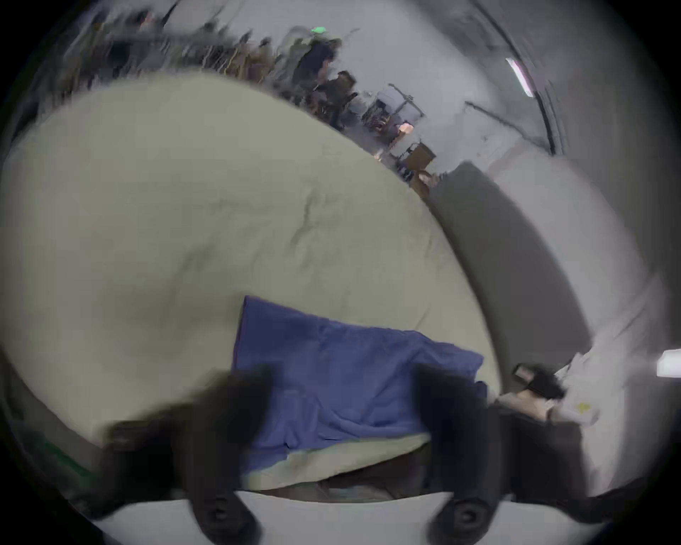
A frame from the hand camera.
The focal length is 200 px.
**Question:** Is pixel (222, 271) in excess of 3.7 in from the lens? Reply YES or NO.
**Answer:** YES

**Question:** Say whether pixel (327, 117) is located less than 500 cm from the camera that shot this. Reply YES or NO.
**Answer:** YES

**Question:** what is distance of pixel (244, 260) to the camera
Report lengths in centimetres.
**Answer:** 23.3

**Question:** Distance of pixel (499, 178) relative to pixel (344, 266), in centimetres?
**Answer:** 864.7

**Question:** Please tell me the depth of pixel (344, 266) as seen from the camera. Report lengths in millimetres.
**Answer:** 352

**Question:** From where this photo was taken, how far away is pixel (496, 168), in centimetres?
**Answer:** 539.9

